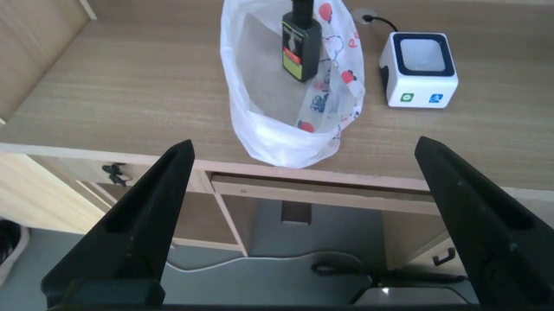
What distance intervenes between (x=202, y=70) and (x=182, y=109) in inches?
3.77

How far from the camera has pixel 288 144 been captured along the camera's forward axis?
0.337m

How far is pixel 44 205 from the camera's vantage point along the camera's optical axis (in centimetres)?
78.3

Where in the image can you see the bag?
(277, 129)

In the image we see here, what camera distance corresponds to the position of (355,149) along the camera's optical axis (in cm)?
41.8

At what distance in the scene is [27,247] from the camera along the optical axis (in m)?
1.076

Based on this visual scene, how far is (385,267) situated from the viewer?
1.006 meters

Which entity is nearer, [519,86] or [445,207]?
[445,207]

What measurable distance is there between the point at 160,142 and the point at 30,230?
1072mm

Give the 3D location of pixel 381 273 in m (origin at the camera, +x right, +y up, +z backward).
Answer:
(0.366, -0.380, -0.988)

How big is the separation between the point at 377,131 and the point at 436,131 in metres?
0.089

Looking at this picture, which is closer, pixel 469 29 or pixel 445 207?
pixel 445 207

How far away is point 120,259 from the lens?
73 mm

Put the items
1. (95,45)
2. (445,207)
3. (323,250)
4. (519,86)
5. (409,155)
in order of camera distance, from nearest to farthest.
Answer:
(445,207), (409,155), (519,86), (95,45), (323,250)

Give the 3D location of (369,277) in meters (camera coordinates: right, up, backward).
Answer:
(0.325, -0.396, -0.991)

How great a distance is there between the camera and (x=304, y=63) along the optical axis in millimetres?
457

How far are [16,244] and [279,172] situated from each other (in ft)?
3.932

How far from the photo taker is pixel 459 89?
18.98 inches
